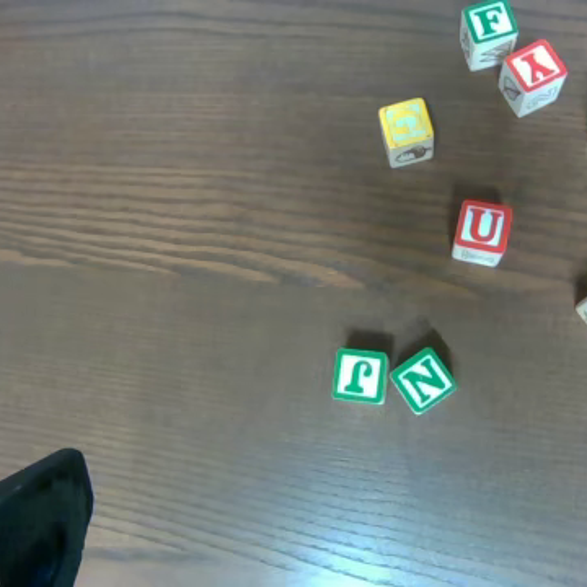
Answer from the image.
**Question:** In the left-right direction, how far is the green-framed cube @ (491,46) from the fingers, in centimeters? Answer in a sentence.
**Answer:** Taken left-right from the claw, the green-framed cube @ (491,46) is located 10.1 cm right.

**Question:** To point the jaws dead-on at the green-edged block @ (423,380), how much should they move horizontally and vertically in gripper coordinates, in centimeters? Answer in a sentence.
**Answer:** In the gripper's frame, pointing the fingers straight at the green-edged block @ (423,380) calls for a shift of 4.8 cm right and 10.9 cm down.

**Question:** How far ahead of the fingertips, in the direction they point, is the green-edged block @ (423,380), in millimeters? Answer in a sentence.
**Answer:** The along-axis distance from the fingertips to the green-edged block @ (423,380) works out to 184 mm.

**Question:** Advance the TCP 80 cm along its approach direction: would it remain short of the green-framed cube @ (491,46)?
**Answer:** Nope.

